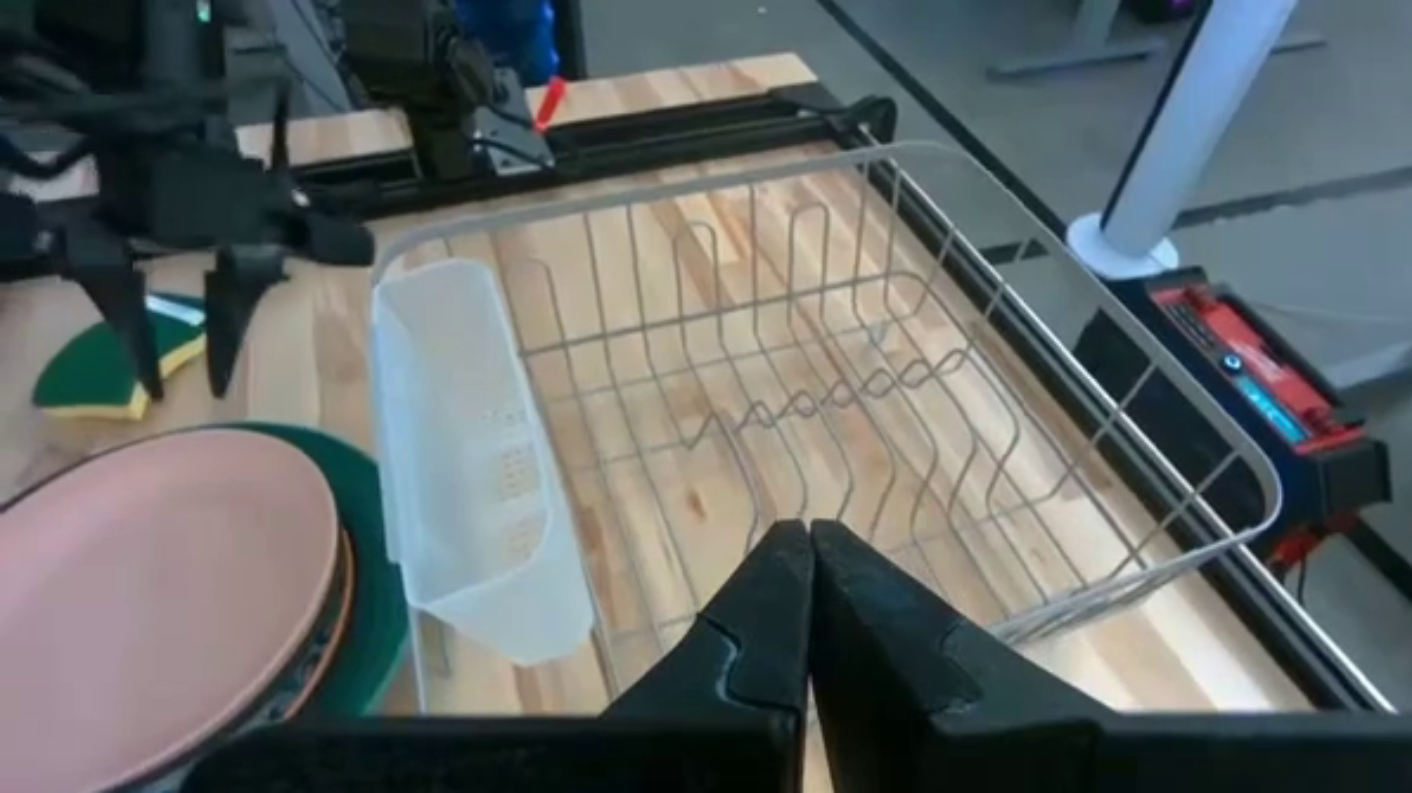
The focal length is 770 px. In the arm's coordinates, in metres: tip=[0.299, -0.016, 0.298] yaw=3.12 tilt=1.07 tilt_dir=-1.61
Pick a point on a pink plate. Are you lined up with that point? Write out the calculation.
Pink plate: pixel (171, 545)
Where the gripper would land if lowered straight down: below the picture
Gap right in the picture ≈ -0.315 m
Gap up in the picture ≈ 0.155 m
Picture right, in the arm's axes = (cos(yaw), sin(yaw)) = (cos(3.12), sin(3.12)) = (-1.000, 0.022)
Picture up, in the arm's axes = (-sin(yaw), cos(yaw)) = (-0.022, -1.000)
Move = gap right * picture right + gap up * picture up = -0.315 * (-1.000, 0.022) + 0.155 * (-0.022, -1.000) = (0.312, -0.162) m
Target = tip + move = (0.299, -0.016) + (0.312, -0.162) = (0.611, -0.178) m
Distance to move = sqrt(0.312^2 + (-0.162)^2) = 0.352 m
Lined up (within 0.02 m)? 0.352 >= 0.02, so no
